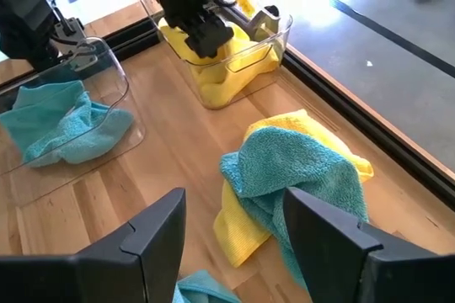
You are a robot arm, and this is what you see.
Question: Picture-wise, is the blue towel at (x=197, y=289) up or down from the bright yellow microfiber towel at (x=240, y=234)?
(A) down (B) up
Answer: (A)

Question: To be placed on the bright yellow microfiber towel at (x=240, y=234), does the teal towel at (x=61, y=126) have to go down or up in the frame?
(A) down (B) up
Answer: (A)

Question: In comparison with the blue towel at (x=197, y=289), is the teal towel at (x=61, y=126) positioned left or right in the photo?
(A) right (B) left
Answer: (B)

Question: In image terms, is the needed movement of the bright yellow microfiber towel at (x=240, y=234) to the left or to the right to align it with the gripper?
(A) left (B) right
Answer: (A)

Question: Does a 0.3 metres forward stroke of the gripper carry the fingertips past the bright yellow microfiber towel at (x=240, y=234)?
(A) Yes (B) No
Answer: (A)

